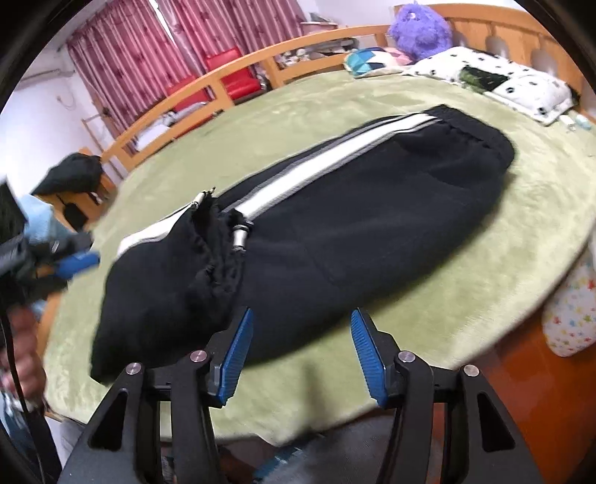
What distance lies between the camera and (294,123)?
53.5cm

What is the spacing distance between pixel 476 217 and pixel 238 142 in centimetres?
62.0

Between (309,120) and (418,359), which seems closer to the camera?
(418,359)

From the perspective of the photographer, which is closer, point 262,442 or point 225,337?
point 225,337

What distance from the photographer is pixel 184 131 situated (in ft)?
3.254

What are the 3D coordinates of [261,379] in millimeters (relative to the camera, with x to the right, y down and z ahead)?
(-36, 110, 177)

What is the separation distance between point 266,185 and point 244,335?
23.5 cm

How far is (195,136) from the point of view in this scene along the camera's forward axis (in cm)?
88.0

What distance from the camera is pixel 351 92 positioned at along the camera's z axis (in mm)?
603

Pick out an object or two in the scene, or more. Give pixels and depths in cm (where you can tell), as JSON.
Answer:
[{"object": "purple plush toy", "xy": [421, 29]}, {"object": "pants", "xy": [335, 208], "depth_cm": 23.3}, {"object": "spotted pillow", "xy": [522, 82]}, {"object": "wooden headboard", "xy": [502, 26]}]

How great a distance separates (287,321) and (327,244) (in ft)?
0.265

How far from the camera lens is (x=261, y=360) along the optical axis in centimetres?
18.7

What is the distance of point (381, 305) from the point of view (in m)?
0.180

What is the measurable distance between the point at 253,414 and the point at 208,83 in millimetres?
1255

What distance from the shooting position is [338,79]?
2.639 feet

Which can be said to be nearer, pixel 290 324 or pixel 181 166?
pixel 290 324

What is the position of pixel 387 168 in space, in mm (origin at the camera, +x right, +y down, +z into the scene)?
(99, -100, 241)

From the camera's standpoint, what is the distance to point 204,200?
0.922ft
